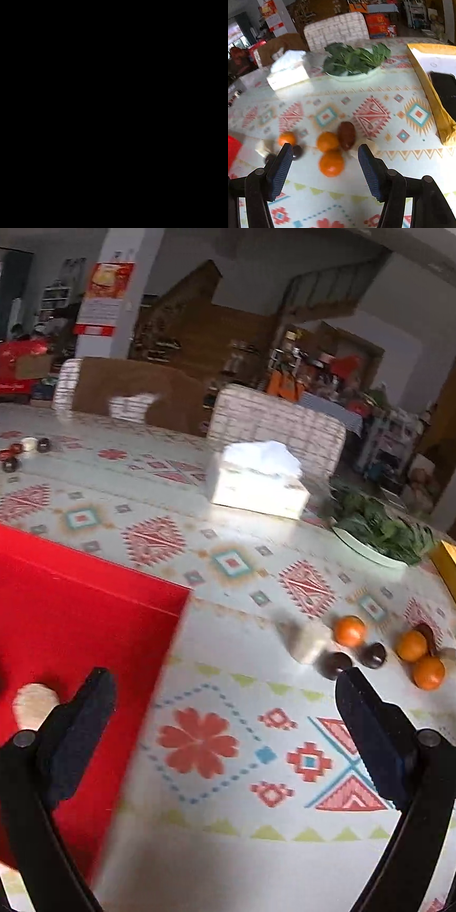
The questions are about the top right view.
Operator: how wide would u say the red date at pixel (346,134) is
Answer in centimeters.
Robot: Best guess: 2.9 cm.
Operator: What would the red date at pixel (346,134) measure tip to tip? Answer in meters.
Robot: 0.045 m, roughly.
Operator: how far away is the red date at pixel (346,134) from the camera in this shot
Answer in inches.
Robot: Somewhere near 7.6 in.
